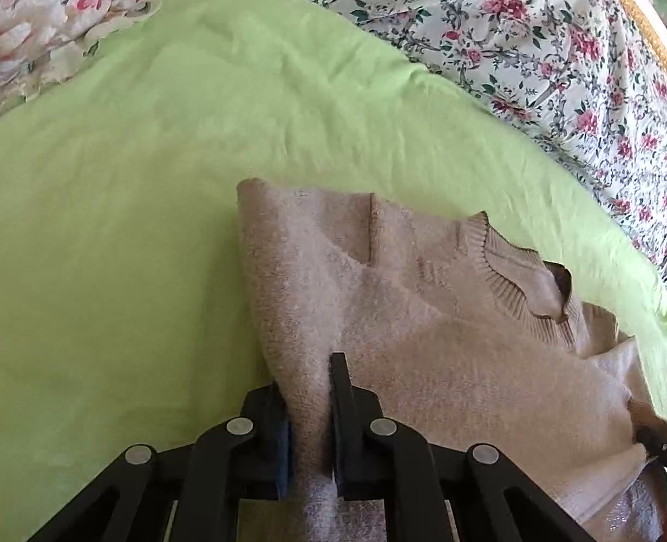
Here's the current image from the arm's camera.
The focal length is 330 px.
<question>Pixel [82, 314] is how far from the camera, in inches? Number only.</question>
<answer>4</answer>
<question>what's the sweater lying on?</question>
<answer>The sweater is lying on a green sheet.</answer>
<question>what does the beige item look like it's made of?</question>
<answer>soft knit fabric</answer>
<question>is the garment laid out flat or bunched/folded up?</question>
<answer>partly folded and rumpled</answer>
